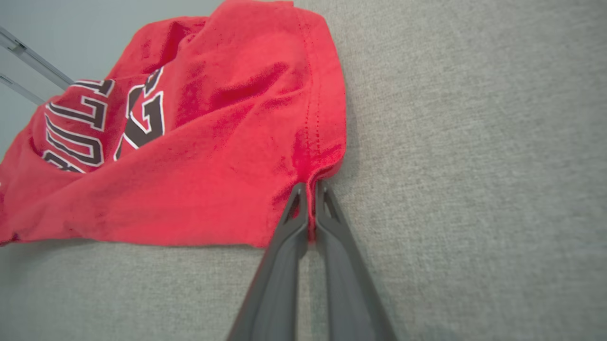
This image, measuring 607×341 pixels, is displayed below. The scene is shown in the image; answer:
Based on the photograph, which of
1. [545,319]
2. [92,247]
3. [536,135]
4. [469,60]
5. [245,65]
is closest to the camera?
[545,319]

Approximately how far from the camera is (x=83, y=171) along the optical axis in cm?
18.5

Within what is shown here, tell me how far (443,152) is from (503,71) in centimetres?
5.3

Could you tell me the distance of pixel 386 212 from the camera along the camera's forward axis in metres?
0.10

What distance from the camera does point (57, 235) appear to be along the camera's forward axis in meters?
0.16

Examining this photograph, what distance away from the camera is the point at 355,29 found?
0.17m

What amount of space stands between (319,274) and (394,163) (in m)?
0.06

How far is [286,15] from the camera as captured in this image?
0.476 ft

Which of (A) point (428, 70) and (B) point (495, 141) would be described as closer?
(B) point (495, 141)

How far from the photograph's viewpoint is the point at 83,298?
0.500 feet

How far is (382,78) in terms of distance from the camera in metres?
0.13

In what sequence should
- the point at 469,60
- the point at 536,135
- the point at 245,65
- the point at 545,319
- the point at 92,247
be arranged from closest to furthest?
the point at 545,319 → the point at 536,135 → the point at 469,60 → the point at 245,65 → the point at 92,247

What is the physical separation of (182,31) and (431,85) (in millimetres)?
246

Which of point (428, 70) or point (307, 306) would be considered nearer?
point (307, 306)

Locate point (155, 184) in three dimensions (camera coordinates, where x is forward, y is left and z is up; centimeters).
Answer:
(14.3, 9.1, -0.9)

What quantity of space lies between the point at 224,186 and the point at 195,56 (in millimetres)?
87

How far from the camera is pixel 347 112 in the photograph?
0.429 feet

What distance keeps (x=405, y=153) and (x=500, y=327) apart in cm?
7.1

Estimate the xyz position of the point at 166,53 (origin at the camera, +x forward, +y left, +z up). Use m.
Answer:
(0.236, 0.141, 0.121)

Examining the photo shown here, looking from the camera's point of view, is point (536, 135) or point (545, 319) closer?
point (545, 319)

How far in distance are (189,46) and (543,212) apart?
0.651 ft

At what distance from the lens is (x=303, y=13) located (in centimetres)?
14.7

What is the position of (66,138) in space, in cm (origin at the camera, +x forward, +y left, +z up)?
(18.5, 19.6, 2.6)
